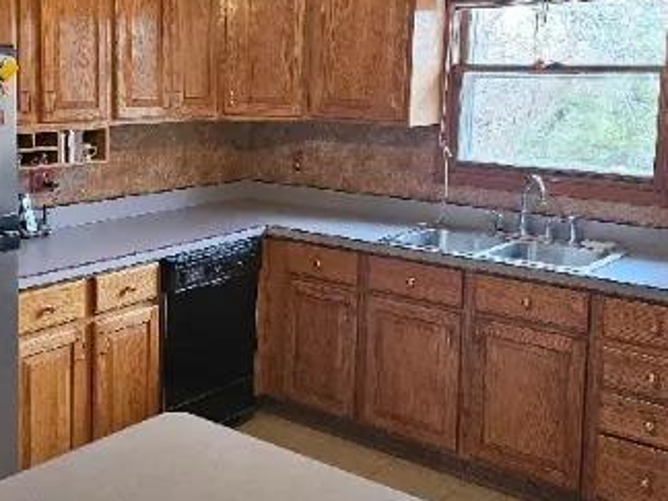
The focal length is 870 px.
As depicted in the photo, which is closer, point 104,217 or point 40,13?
point 40,13

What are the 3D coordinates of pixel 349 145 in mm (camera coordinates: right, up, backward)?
(70, 514, -4253)

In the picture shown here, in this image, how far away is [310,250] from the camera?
12.2 ft

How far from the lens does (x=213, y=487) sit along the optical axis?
1.26m

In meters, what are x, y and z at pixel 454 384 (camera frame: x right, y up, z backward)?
(0.45, -0.50, -3.48)

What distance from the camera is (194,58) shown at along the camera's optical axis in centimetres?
382

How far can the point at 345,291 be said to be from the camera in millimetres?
3663

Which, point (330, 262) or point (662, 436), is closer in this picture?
point (662, 436)

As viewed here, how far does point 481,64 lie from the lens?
389 centimetres

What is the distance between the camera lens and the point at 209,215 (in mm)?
3999

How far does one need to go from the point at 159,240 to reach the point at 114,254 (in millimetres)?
304

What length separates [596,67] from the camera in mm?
3615

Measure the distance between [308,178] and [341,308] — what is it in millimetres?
942

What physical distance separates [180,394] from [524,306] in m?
1.36

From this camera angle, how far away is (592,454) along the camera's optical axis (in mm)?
3237

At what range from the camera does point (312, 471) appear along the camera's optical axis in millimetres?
1341

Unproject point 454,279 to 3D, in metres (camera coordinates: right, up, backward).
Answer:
(0.44, -0.10, -3.40)

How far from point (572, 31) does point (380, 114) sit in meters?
0.84

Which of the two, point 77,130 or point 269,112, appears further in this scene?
point 269,112

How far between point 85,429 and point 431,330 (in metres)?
1.36

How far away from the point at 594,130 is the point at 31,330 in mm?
2367
